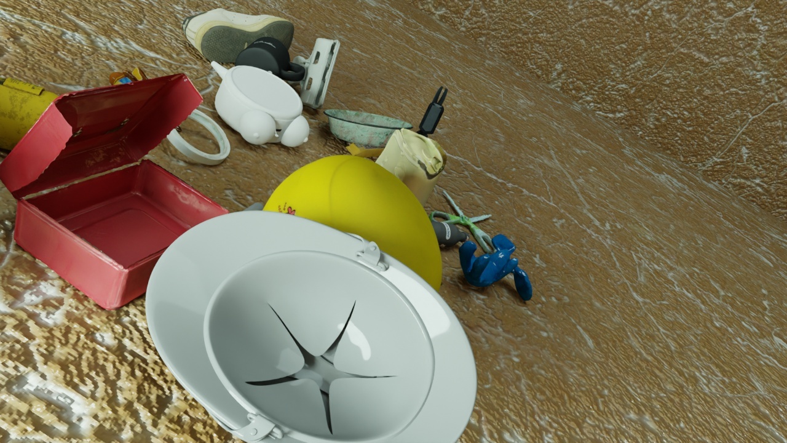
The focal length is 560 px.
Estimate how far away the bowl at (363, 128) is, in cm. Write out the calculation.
Edge pixels: (323, 111), (411, 128)
Physical span parallel to the image plane ≈ 15.7 cm
Apparent span = √((411 - 323)² + (128 - 111)²) = 90 px
Distance = focal length · physical span / apparent span = 560 · 15.7 / 90 = 97.7 cm
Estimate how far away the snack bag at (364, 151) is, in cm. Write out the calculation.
Edge pixels: (345, 148), (381, 153)
Physical span parallel to the image plane ≈ 6.4 cm
Apparent span = √((381 - 345)² + (153 - 148)²) = 36 px
Distance = focal length · physical span / apparent span = 560 · 6.4 / 36 = 99.6 cm
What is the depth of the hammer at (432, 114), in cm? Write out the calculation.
Edge pixels: (445, 88), (423, 135)
Physical span parallel to the image plane ≈ 9.3 cm
Apparent span = √((445 - 423)² + (135 - 88)²) = 52 px
Distance = focal length · physical span / apparent span = 560 · 9.3 / 52 = 100.2 cm
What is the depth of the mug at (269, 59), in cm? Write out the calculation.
Edge pixels: (238, 54), (304, 75)
Physical span parallel to the image plane ≈ 12.4 cm
Apparent span = √((304 - 238)² + (75 - 54)²) = 69 px
Distance = focal length · physical span / apparent span = 560 · 12.4 / 69 = 100.6 cm
